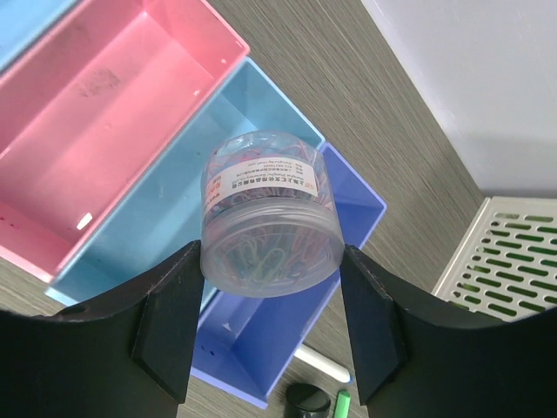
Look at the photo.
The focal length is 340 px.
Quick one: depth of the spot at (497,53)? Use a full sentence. The camera is separated from the spot at (497,53) by 28.4 centimeters.
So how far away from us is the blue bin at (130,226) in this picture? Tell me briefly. The depth of the blue bin at (130,226) is 24.3 centimeters.
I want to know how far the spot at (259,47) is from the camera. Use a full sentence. The estimated depth of the spot at (259,47) from the camera is 27.9 centimeters.
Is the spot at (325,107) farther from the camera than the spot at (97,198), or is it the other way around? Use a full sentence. Between the spot at (325,107) and the spot at (97,198), the one lying at greater depth is the spot at (325,107).
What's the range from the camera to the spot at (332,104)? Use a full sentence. The spot at (332,104) has a depth from the camera of 31.3 centimeters.
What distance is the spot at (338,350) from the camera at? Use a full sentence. The range from the camera to the spot at (338,350) is 33.6 centimeters.
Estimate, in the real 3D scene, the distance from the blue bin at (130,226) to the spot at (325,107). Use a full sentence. Going straight from the blue bin at (130,226) to the spot at (325,107) covers 19.3 centimeters.
